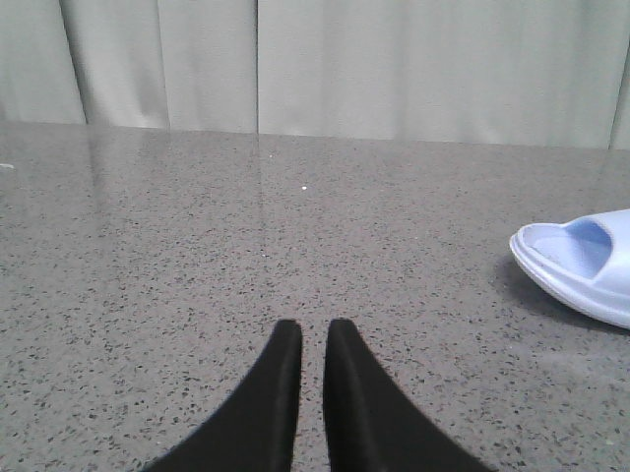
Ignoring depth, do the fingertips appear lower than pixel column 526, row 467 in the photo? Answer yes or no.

No.

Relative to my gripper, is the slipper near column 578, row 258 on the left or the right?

Right.

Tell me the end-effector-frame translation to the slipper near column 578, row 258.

6.3 in right, 2.2 in down, 6.6 in forward.

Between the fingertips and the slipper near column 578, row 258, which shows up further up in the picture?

The slipper near column 578, row 258.

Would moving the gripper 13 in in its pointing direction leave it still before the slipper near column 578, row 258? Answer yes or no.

No.

